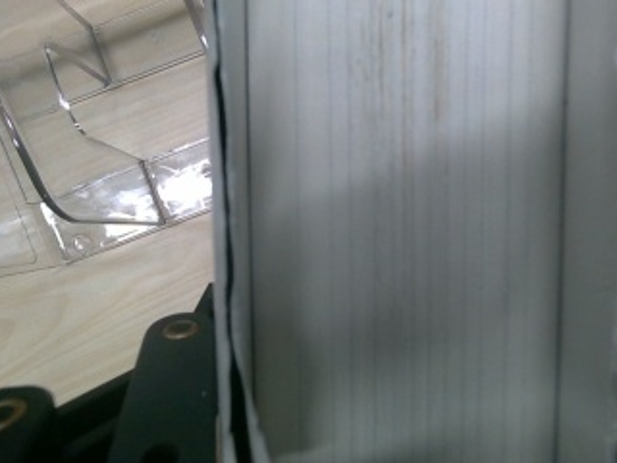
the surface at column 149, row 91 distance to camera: 27.7 cm.
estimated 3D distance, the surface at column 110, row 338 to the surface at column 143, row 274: 4.9 cm.
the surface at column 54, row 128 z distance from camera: 27.7 cm.
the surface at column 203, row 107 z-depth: 27.9 cm.
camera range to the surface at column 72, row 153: 27.8 cm.
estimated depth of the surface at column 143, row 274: 28.1 cm.
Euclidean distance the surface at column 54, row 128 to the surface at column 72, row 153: 2.0 cm.
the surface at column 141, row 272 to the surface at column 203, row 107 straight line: 11.9 cm.
